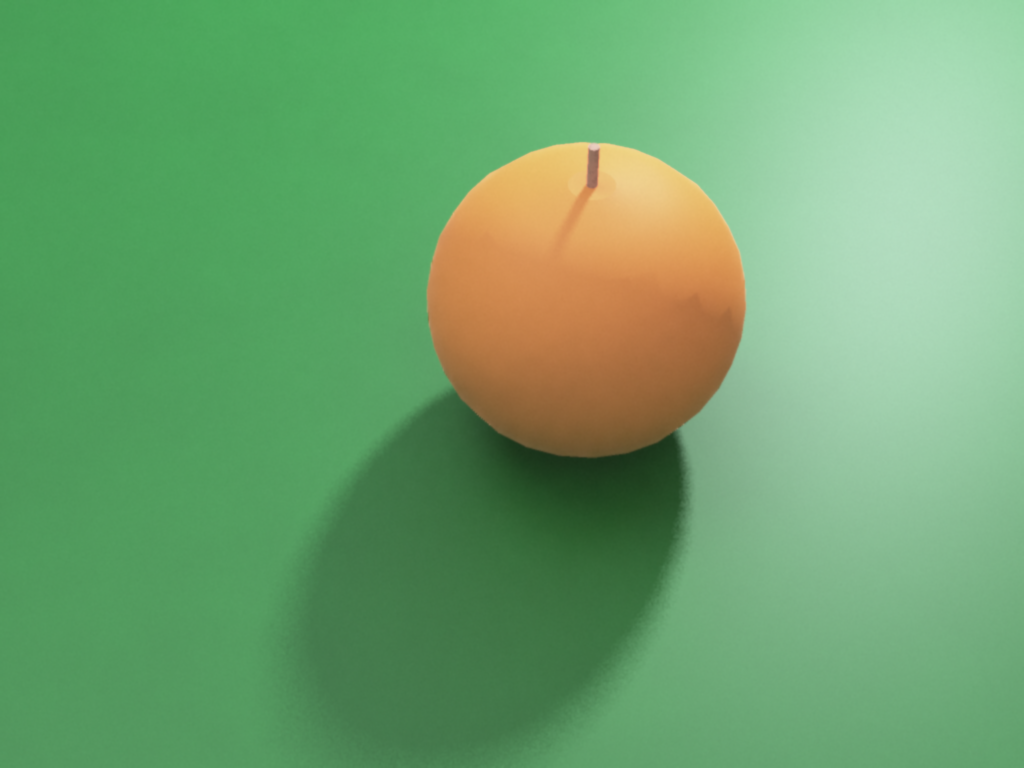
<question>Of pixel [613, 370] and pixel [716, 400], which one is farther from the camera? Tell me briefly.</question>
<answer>Pixel [716, 400] is more distant.</answer>
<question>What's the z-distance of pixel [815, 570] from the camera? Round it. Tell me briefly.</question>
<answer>Approximately 0.36 meters.</answer>
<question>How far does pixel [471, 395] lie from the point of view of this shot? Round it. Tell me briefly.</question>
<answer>Pixel [471, 395] sits about 0.36 meters away.</answer>
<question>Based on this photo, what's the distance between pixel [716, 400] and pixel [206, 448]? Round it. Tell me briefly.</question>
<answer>approx 0.12 meters</answer>
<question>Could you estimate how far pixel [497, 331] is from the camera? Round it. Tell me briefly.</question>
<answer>Depth: 0.35 meters.</answer>
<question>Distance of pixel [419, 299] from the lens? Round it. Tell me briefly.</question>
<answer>Its depth is about 0.43 meters.</answer>
